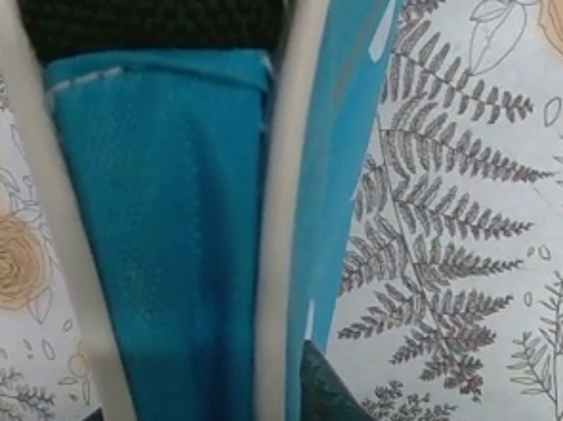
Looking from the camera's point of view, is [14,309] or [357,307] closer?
[357,307]

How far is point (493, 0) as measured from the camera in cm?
26.4

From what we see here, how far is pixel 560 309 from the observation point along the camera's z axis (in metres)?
0.276

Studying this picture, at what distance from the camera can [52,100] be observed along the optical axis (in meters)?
0.068

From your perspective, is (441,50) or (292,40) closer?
(292,40)

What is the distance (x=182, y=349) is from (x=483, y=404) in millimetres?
236

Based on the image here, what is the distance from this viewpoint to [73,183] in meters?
0.069

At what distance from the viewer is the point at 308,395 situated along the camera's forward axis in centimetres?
10.9

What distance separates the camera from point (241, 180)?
71 millimetres

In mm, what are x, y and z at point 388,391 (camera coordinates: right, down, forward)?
(38, 66, 295)

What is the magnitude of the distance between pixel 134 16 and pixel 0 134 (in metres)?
0.266

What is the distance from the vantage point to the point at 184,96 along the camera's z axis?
69 mm

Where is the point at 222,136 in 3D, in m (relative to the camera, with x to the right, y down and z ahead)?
(-0.005, -0.006, 0.070)

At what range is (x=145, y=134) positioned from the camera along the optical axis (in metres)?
0.069

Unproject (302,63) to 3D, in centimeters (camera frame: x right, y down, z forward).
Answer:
(0.2, -1.2, 7.1)

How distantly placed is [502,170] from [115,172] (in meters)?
0.221

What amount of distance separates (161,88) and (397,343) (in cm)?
23.6

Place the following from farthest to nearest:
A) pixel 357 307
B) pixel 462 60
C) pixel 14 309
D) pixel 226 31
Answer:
pixel 14 309 → pixel 357 307 → pixel 462 60 → pixel 226 31

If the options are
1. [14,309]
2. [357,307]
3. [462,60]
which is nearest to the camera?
[462,60]

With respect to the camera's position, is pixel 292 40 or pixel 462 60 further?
pixel 462 60

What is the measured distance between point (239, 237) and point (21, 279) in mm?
273

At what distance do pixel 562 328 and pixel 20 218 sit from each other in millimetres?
205

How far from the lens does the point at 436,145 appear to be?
0.905ft
